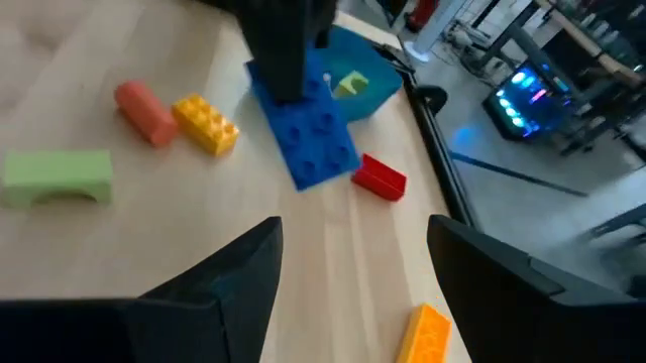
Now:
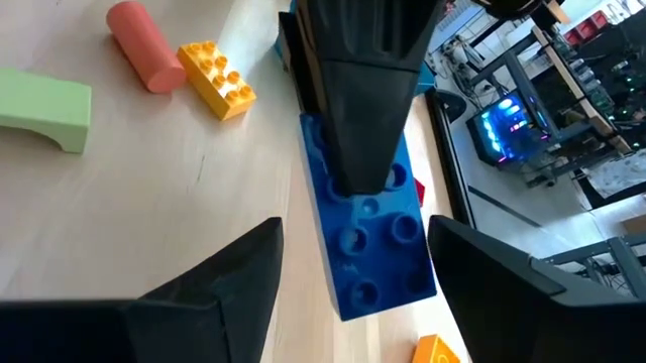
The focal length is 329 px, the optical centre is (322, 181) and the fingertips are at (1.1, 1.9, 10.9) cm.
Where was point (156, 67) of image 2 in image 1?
[156, 126]
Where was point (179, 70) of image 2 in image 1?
[173, 124]
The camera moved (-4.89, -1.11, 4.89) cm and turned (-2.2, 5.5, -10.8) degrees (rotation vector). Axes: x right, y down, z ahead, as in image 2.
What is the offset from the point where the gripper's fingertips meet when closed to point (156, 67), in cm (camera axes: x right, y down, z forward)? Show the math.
Same point in image 1: (156, 126)
Lens distortion: small
With the camera's turn undone = (156, 126) rotated by (2.2, -5.5, 10.8) degrees = (128, 74)
Parallax in x = 128 - 156 = -28 px
Pixels from centre = 128 - 322 = -194 px
Depth = (focal length * move right - pixels from centre * move ahead) / parallax = (329 * (-4.89) - (-194) * 4.89) / (-28) = (-1608.81 - (-948.66)) / (-28) = -660.15 / (-28) = 23.6 cm
Right of the camera: about -12.0 cm
Down from the camera: about -8.3 cm
Offset = (right, down, depth) - fingertips = (-12.0, -8.3, 23.6) - (1.1, 1.9, 10.9) = (-13.1, -10.2, 12.7) cm
Would the fingertips close on that exact spot? no
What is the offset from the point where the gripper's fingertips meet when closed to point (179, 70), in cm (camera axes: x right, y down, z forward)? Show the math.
Same point in image 1: (173, 124)
Lens distortion: small
With the camera's turn undone = (173, 124) rotated by (2.2, -5.5, 10.8) degrees = (147, 76)
Parallax in x = 147 - 179 = -32 px
Pixels from centre = 147 - 322 = -175 px
Depth = (focal length * move right - pixels from centre * move ahead) / parallax = (329 * (-4.89) - (-175) * 4.89) / (-32) = (-1608.81 - (-855.75)) / (-32) = -753.06 / (-32) = 23.5 cm
Right of the camera = (x - centre x) * depth / focal length = (179 - 322) * 23.5 / 329 = -10.2 cm
Down from the camera = (y - centre y) * depth / focal length = (70 - 181) * 23.5 / 329 = -7.9 cm
Offset = (right, down, depth) - fingertips = (-10.2, -7.9, 23.5) - (1.1, 1.9, 10.9) = (-11.3, -9.8, 12.6) cm
Would the fingertips close on that exact spot? no
